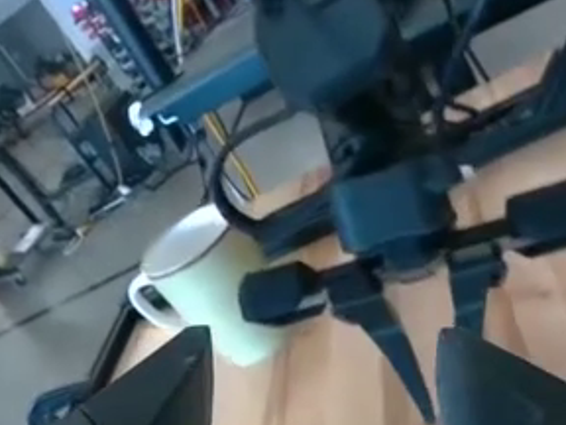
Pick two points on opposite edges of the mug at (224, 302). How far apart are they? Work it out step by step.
True size ~ 14.0 cm
Edges: (155, 240), (277, 349)
Size in pixels = sqrt((277 - 155)**2 + (349 - 240)**2) = 164 px
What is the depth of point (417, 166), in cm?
30.1
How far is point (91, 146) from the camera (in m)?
4.234
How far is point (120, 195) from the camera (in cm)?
426.0
